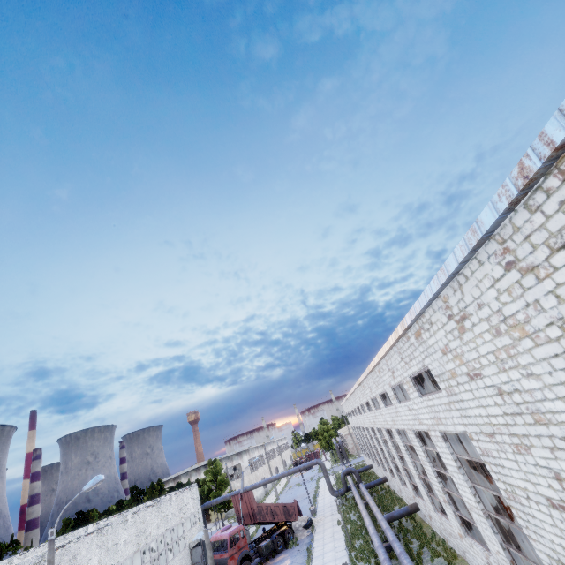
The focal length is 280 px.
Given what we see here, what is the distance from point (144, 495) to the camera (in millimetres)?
42562

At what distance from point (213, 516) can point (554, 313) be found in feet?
225

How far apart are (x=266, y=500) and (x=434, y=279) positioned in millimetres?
67189

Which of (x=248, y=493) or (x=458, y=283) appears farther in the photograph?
(x=248, y=493)

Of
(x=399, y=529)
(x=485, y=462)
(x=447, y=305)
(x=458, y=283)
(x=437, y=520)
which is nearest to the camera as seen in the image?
(x=458, y=283)

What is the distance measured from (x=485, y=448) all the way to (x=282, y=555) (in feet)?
89.7

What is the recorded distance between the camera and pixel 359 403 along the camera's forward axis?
33500 millimetres

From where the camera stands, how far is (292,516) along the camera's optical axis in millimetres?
29875

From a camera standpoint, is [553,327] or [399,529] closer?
[553,327]

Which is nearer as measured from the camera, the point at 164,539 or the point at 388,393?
the point at 388,393

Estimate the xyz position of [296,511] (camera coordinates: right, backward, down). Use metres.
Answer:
(1.48, -30.45, 24.70)

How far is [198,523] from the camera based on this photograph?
34438 millimetres

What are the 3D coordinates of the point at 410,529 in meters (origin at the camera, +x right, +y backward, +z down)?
(9.92, -21.97, 19.19)

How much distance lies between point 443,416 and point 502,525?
199 inches

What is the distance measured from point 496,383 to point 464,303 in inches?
90.6

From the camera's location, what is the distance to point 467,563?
51.0 feet

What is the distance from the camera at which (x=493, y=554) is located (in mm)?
11891

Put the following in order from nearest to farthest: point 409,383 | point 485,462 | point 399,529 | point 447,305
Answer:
point 447,305, point 485,462, point 409,383, point 399,529

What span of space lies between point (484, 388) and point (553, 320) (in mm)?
3855

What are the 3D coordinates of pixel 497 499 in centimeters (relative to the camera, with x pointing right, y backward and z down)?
(911, -1198, 919)

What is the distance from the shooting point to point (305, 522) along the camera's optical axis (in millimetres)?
31234

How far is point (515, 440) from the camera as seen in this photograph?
771 cm

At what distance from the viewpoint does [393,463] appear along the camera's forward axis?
27250mm
